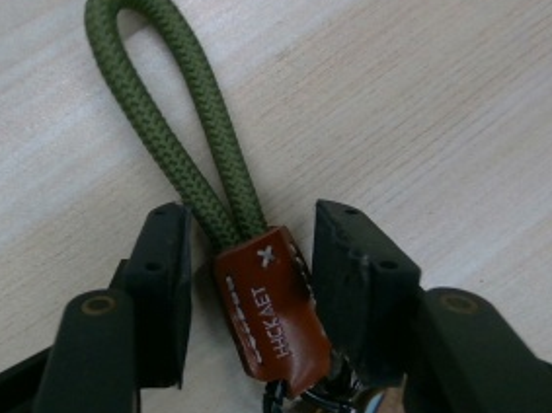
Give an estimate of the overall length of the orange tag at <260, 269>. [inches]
approximately 1.4 in
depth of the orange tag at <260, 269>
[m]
approximately 0.097 m
